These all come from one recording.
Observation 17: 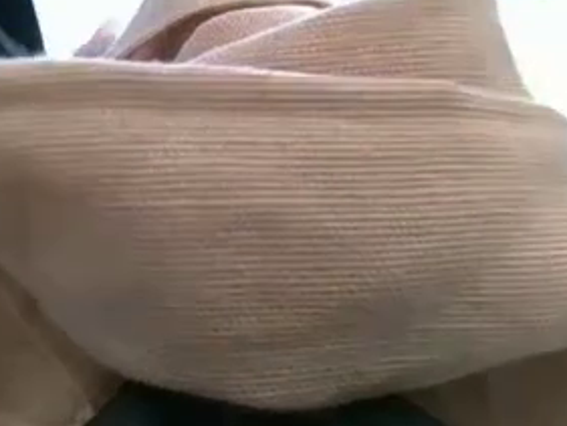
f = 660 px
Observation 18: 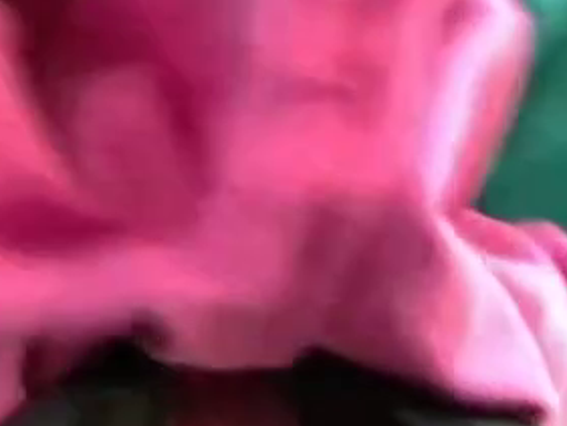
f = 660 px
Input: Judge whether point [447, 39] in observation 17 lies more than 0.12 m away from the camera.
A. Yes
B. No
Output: B. No
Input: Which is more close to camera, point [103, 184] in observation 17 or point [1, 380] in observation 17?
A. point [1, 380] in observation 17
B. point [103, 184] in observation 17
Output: B. point [103, 184] in observation 17
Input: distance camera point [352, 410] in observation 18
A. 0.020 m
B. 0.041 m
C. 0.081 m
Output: C. 0.081 m
